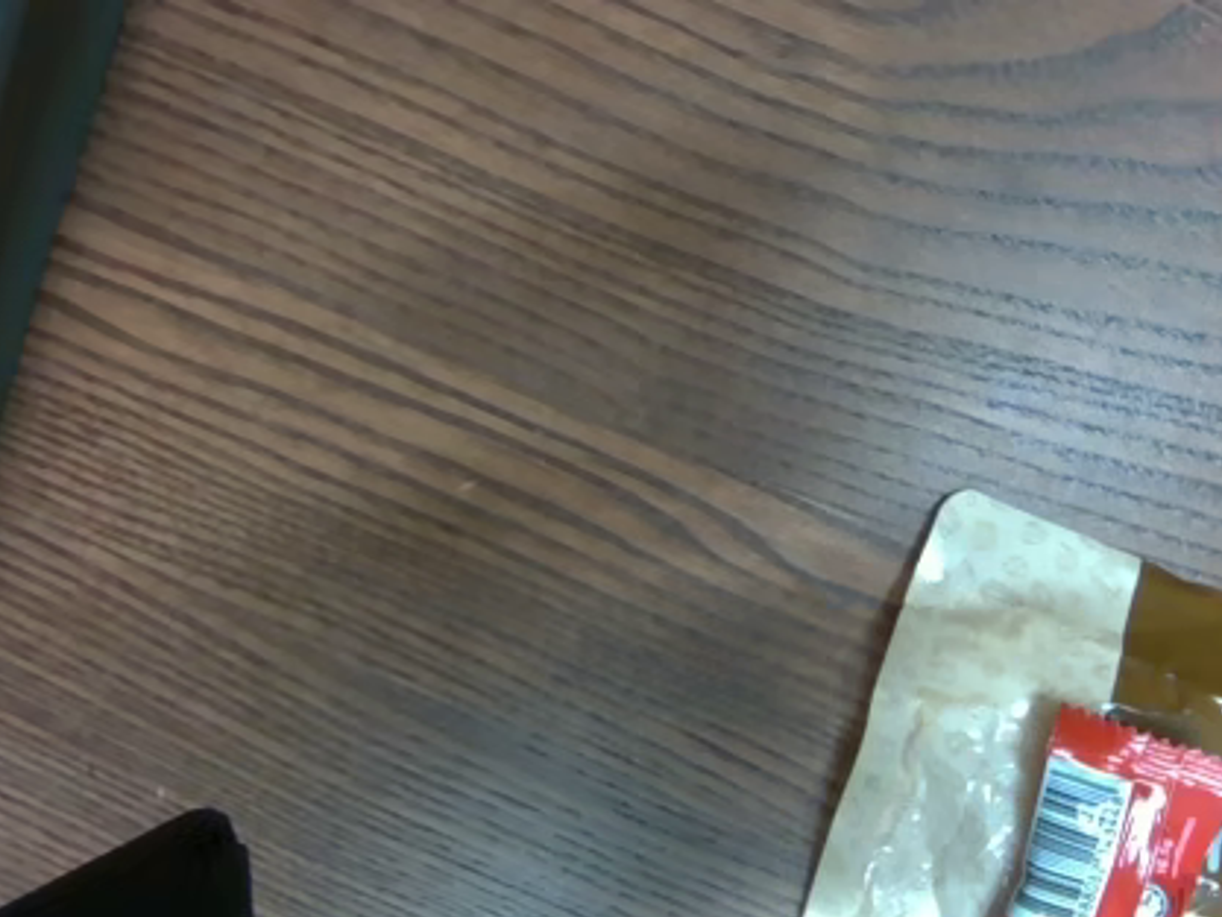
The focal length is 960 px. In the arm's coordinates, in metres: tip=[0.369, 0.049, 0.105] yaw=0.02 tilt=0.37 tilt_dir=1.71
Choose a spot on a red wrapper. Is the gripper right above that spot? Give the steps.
Red wrapper: at (1132, 792)
Going straight down, the gripper lands at: (756, 638)
Offset right in the picture ≈ 0.070 m
Offset up in the picture ≈ -0.020 m
Picture right, in the arm's axes = (cos(yaw), sin(yaw)) = (cos(0.02), sin(0.02)) = (1.000, 0.020)
Picture up, in the arm's axes = (-sin(yaw), cos(yaw)) = (-0.020, 1.000)
Move = offset right × picture right + offset up × picture up = 0.070 × (1.000, 0.020) + (-0.020) × (-0.020, 1.000) = (0.070, -0.019) m
Goal = tip + move = (0.369, 0.049) + (0.070, -0.019) = (0.439, 0.030) m
Length of the move = √(0.070² + (-0.019)²) = 0.073 m
Lined up (within 0.02 m)? 0.073 ≥ 0.02, so no
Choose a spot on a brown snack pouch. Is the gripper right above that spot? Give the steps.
Brown snack pouch: at (1041, 625)
Going straight down, the gripper lands at: (756, 638)
Offset right in the picture ≈ 0.058 m
Offset up in the picture ≈ 0.005 m
Picture right, in the arm's axes = (cos(yaw), sin(yaw)) = (cos(0.02), sin(0.02)) = (1.000, 0.020)
Picture up, in the arm's axes = (-sin(yaw), cos(yaw)) = (-0.020, 1.000)
Move = offset right × picture right + offset up × picture up = 0.058 × (1.000, 0.020) + 0.005 × (-0.020, 1.000) = (0.058, 0.006) m
Goal = tip + move = (0.369, 0.049) + (0.058, 0.006) = (0.427, 0.055) m
Length of the move = √(0.058² + 0.006²) = 0.058 m
Lined up (within 0.02 m)? 0.058 ≥ 0.02, so no
